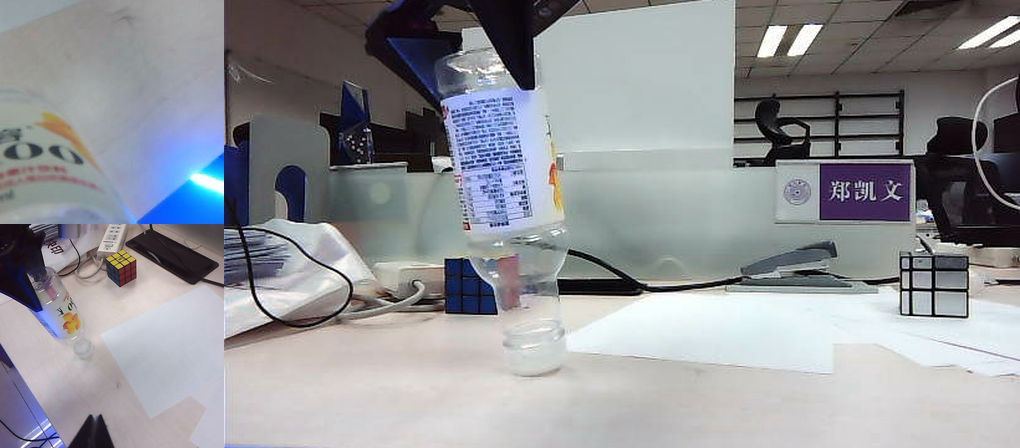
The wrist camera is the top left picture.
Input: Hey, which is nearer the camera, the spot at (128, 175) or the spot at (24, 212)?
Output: spot at (24, 212)
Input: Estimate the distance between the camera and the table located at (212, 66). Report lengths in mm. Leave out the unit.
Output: 301
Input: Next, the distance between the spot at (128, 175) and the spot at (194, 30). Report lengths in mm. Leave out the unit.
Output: 119
